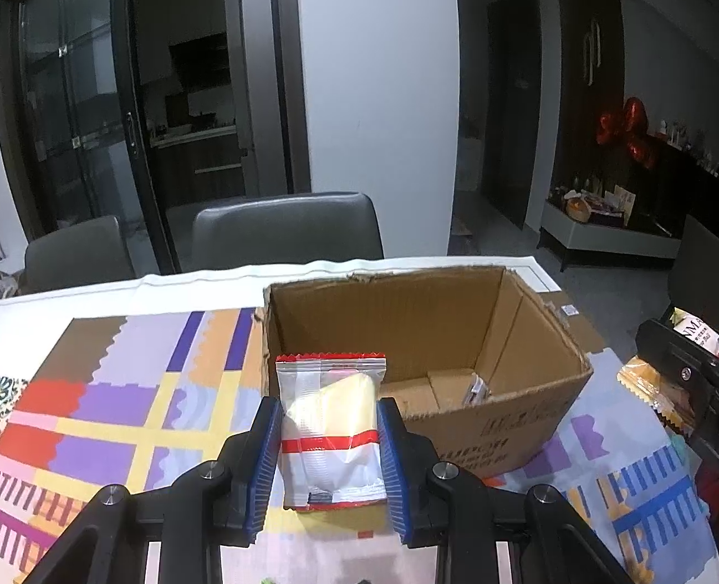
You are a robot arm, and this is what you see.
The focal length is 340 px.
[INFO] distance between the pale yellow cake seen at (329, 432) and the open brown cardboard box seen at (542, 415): 0.19 m.
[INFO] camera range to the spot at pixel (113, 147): 1.16 m.
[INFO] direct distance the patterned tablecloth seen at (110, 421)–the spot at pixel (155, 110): 3.84 m.
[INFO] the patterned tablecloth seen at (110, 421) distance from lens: 0.32 m.
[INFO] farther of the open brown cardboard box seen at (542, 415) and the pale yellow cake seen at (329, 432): The open brown cardboard box.
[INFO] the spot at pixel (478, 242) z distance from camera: 2.46 m.
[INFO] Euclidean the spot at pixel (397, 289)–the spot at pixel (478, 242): 2.35 m.
